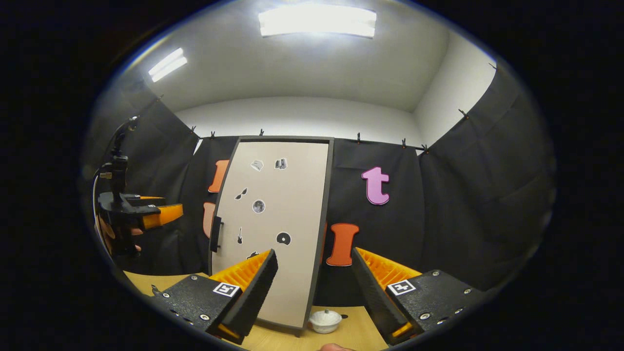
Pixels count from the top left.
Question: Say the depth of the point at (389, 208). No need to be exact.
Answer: 96 centimeters.

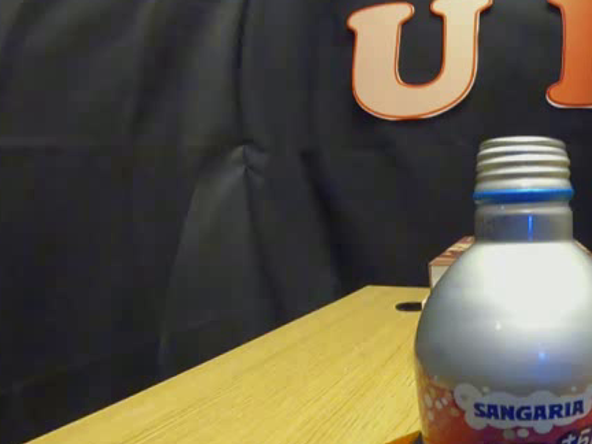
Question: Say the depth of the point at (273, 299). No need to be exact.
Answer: 98 centimeters.

